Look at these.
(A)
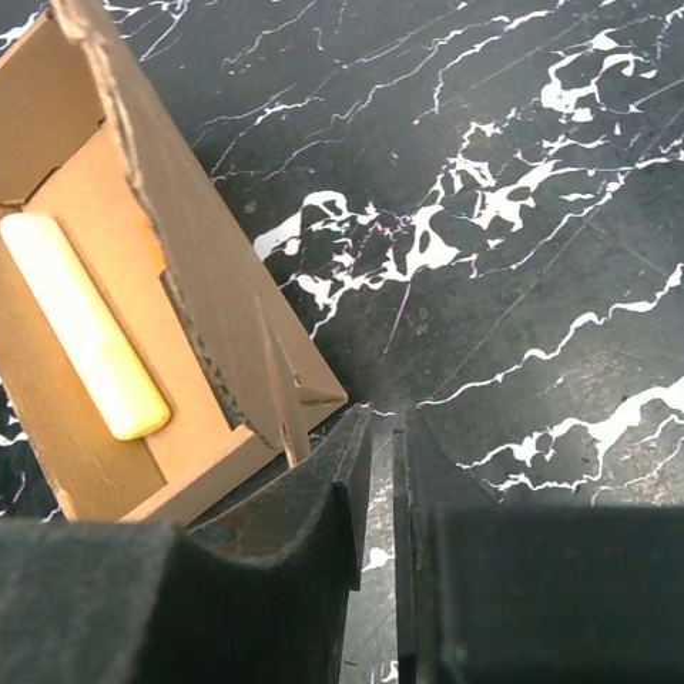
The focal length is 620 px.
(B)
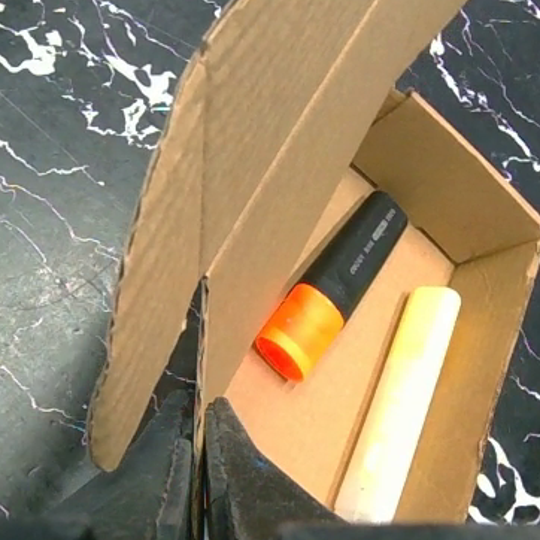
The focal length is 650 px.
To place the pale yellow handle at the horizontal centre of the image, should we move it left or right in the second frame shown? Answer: left
